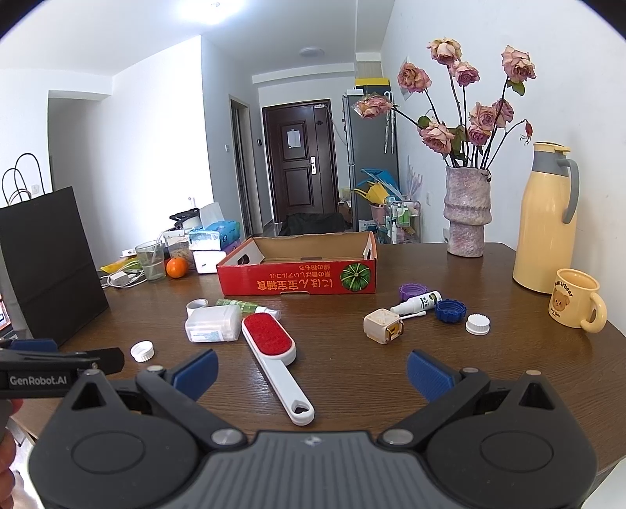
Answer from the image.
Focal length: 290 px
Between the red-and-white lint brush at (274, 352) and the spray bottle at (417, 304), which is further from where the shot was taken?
spray bottle
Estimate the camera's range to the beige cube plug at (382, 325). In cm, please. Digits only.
39.5
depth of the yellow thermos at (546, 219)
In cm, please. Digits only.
43.1
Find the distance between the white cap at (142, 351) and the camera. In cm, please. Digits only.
40.3
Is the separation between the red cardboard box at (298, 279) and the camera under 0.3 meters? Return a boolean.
False
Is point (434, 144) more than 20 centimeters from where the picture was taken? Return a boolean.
True
